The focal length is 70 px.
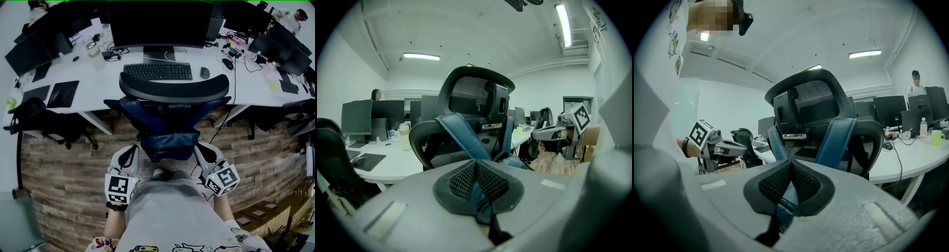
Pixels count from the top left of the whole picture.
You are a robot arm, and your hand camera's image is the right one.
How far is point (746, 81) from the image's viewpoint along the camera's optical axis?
219.7cm

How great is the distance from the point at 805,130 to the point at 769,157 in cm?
56.6

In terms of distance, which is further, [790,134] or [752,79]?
[752,79]

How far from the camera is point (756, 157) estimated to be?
2.466ft

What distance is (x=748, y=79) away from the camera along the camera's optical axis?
2.257m

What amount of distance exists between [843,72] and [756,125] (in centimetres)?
373.4

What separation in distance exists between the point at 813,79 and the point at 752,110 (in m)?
2.607

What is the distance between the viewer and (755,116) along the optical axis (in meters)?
2.442

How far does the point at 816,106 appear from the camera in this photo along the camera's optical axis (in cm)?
21.9

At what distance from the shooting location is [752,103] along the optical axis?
7.832ft

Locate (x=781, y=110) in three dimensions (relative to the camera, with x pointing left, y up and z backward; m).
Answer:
(0.031, 0.040, -0.214)

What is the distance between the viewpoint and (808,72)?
166 millimetres

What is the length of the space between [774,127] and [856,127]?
0.910 feet

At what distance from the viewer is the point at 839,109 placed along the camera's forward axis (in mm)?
195

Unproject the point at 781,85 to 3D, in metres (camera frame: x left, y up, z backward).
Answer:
(0.030, 0.115, -0.208)

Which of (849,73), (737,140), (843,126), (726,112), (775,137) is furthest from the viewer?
(849,73)

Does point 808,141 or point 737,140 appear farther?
point 737,140
